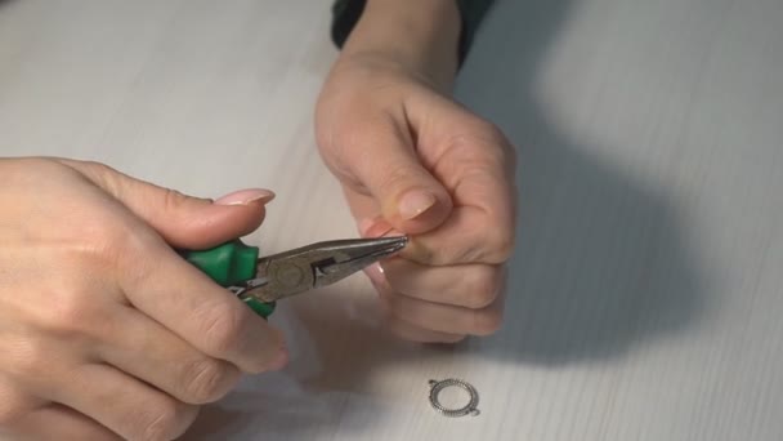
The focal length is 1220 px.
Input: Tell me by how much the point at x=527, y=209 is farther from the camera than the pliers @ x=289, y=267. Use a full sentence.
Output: Along the optical axis, the point at x=527, y=209 lies beyond the pliers @ x=289, y=267 by 0.100 m.
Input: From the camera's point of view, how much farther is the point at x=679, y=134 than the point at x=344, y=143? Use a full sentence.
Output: The extra depth of the point at x=679, y=134 over the point at x=344, y=143 is 0.068 m.
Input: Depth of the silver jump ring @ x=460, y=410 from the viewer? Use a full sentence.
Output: The depth at the silver jump ring @ x=460, y=410 is 0.432 m.
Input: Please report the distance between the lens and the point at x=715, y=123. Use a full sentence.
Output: The point at x=715, y=123 has a depth from the camera of 0.524 m.
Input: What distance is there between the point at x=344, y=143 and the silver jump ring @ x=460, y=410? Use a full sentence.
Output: Going straight from the point at x=344, y=143 to the silver jump ring @ x=460, y=410 covers 0.106 m.
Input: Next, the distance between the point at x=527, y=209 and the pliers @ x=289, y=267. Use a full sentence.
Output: Going straight from the point at x=527, y=209 to the pliers @ x=289, y=267 covers 0.134 m.
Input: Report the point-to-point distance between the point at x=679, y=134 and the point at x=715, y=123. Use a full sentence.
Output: The actual distance between the point at x=679, y=134 and the point at x=715, y=123 is close to 0.018 m.
